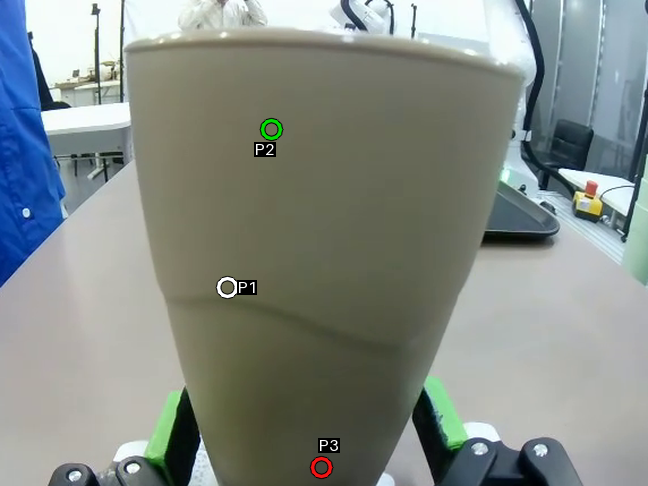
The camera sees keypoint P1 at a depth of 7.4 cm.
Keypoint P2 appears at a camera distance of 6.2 cm.
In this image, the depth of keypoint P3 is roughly 10.1 cm.
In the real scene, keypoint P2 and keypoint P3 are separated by 8.8 cm, point to point.
